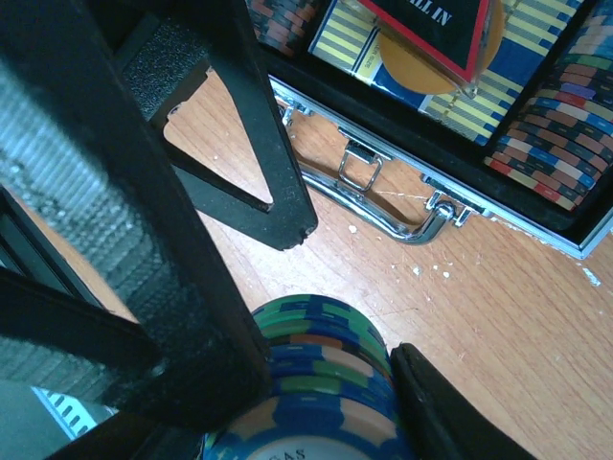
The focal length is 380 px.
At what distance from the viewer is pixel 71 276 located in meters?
0.293

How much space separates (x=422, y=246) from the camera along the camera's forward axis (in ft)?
0.660

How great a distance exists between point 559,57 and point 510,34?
0.021m

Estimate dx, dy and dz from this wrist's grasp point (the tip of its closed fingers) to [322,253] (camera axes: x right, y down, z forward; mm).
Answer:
(8, -18, 126)

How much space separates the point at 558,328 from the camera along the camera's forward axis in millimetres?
187

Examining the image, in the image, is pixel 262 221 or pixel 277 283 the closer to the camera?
pixel 262 221

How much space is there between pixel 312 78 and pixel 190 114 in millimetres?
98

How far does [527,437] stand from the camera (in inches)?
7.93

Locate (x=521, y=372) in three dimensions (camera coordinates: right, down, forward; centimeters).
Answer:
(11.4, 7.6, 19.6)

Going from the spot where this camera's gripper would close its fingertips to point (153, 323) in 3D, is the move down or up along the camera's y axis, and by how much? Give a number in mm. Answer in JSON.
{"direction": "up", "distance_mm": 20}

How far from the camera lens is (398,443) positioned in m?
0.063

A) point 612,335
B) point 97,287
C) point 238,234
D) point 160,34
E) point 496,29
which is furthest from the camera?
point 97,287

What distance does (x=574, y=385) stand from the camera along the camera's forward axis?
0.189m

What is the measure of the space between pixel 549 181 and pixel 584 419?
0.137 meters

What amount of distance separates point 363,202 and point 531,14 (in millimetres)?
105

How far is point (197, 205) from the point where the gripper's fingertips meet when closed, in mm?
59

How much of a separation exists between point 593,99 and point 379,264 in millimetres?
120

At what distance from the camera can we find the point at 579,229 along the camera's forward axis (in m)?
0.149

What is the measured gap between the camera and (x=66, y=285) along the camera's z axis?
29.6 cm

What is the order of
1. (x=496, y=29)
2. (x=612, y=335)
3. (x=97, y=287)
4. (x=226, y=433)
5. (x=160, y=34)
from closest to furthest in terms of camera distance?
(x=226, y=433)
(x=160, y=34)
(x=496, y=29)
(x=612, y=335)
(x=97, y=287)

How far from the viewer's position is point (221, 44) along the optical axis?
0.100 m

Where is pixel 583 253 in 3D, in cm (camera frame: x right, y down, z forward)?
(11.2, 1.0, 14.9)

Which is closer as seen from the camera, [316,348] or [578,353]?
[316,348]

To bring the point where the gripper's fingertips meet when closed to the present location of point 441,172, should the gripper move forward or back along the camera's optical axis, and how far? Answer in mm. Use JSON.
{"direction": "forward", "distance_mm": 65}

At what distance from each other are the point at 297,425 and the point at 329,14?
16.8 centimetres

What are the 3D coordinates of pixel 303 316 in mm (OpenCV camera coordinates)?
(-1, 19, 80)

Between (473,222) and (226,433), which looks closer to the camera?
(226,433)
